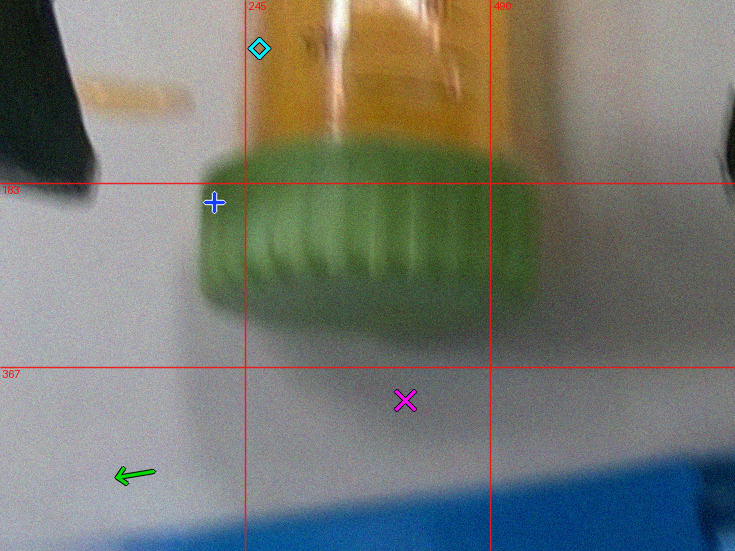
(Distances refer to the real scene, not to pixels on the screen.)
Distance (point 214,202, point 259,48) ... 20 millimeters
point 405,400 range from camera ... 115 millimeters
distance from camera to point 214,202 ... 102 millimeters
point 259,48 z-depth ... 110 millimeters
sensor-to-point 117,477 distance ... 121 millimeters
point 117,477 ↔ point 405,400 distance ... 36 millimeters
